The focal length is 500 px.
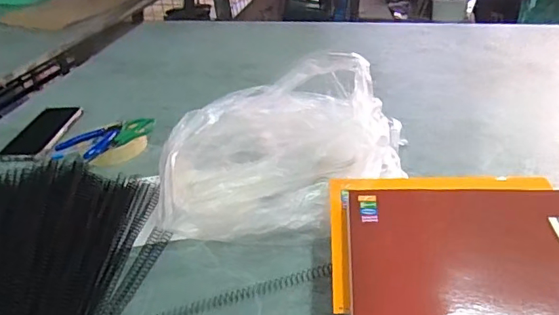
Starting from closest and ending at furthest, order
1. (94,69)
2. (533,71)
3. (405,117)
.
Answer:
(405,117)
(533,71)
(94,69)

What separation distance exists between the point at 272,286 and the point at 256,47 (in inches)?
31.57

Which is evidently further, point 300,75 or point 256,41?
point 256,41

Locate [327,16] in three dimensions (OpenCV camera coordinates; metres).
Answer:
(0.186, -0.544, 1.920)

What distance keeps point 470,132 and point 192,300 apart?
1.716 ft

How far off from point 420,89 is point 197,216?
21.72 inches

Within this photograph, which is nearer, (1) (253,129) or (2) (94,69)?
(1) (253,129)

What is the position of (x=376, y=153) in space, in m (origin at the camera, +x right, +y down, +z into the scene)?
(0.121, -0.005, 0.620)

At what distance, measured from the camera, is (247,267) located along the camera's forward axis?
0.57m

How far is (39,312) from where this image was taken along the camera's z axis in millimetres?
512

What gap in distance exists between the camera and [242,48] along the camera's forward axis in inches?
48.92

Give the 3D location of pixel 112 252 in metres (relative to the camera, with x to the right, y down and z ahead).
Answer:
(-0.202, 0.114, 0.600)

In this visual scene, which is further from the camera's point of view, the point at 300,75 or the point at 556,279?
the point at 300,75

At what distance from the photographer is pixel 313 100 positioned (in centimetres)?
74.0

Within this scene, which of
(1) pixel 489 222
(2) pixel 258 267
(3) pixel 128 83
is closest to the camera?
(1) pixel 489 222

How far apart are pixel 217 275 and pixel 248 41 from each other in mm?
826

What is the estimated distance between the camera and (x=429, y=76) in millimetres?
1000

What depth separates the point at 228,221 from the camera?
59.5 cm

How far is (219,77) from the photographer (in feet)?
3.71

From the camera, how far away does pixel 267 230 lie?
23.30 inches

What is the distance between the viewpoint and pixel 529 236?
482mm

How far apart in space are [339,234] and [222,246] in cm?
15.8

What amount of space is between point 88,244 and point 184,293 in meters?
0.14
